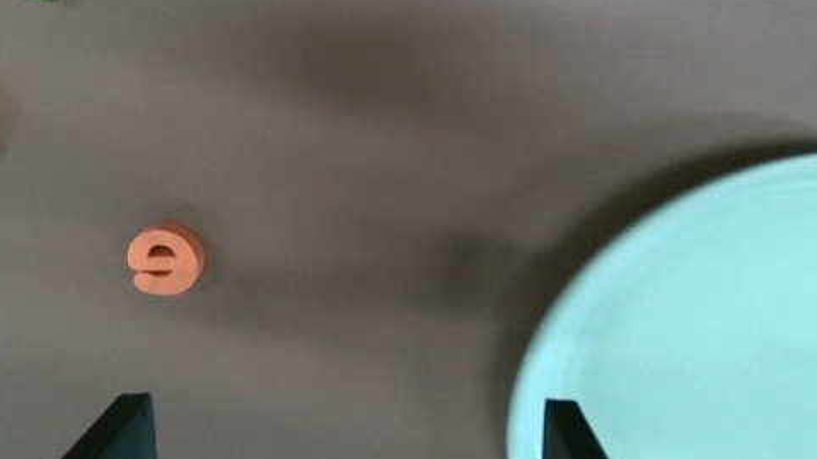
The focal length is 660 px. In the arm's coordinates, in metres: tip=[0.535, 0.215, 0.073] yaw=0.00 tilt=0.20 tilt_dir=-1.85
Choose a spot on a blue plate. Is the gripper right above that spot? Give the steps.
Blue plate: at (744, 348)
Where the gripper would land: (377, 275)
Gap right in the image ~ 0.130 m
Gap up in the image ~ -0.024 m
Image right, in the arm's axes = (cos(yaw), sin(yaw)) = (cos(0.00), sin(0.00)) = (1.000, 0.000)
Image up, in the arm's axes = (-sin(yaw), cos(yaw)) = (0.000, 1.000)
Move = gap right * image right + gap up * image up = 0.130 * (1.000, 0.000) + (-0.024) * (0.000, 1.000) = (0.130, -0.024) m
Target = tip + move = (0.535, 0.215) + (0.130, -0.024) = (0.665, 0.191) m
Distance to move = sqrt(0.130**2 + (-0.024)**2) = 0.132 m
Lined up (within 0.02 m)? 0.132 >= 0.02, so no
